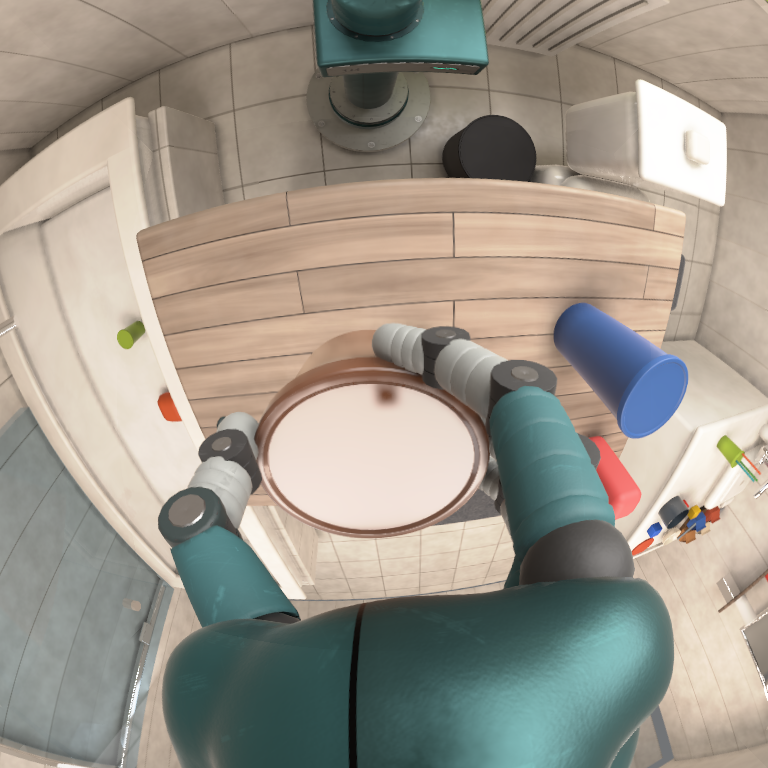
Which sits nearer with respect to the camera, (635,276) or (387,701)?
(387,701)

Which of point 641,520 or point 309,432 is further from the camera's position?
point 641,520

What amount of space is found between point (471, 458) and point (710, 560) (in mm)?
2852

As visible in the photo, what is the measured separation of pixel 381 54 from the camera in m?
0.401

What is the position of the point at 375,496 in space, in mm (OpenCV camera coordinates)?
(-4, 52, 153)

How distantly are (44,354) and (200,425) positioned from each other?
144.4 cm

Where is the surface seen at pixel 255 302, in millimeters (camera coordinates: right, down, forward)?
(-174, -111, 431)

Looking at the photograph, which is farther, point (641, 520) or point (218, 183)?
point (641, 520)

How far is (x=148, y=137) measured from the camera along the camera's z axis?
675mm

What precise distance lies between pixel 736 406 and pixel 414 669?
200.4 cm

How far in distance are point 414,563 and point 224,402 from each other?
2.765m

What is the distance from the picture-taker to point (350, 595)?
3.074 metres

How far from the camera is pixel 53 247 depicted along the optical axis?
3.294 ft

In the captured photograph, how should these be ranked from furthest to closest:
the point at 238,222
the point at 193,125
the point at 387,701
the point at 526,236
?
the point at 193,125 > the point at 526,236 > the point at 238,222 > the point at 387,701

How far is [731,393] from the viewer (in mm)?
1113

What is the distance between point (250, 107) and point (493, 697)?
1.594m

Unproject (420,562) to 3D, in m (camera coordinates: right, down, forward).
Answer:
(0.324, 1.584, 2.727)

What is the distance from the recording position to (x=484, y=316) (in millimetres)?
461

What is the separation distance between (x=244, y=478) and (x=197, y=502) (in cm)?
2.3

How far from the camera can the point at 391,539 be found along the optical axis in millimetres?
2483

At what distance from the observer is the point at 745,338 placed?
1198mm

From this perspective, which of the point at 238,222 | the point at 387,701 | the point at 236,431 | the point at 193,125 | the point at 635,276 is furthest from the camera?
the point at 193,125

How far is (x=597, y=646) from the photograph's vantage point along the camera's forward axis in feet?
0.075
